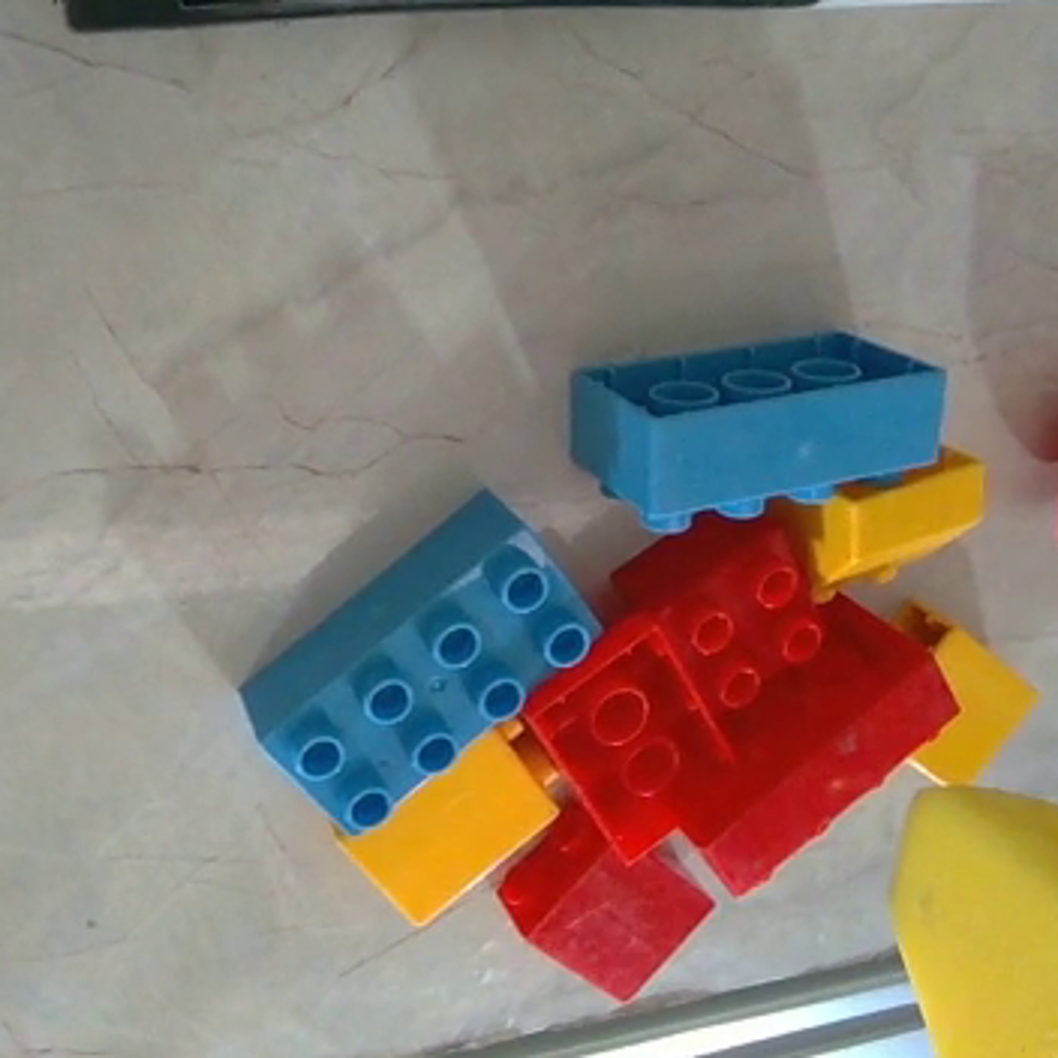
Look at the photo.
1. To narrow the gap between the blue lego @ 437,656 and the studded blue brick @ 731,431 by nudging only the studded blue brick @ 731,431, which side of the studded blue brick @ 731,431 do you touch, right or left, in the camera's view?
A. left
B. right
B
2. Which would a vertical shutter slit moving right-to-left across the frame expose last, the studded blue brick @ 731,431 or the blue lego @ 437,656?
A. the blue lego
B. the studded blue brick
A
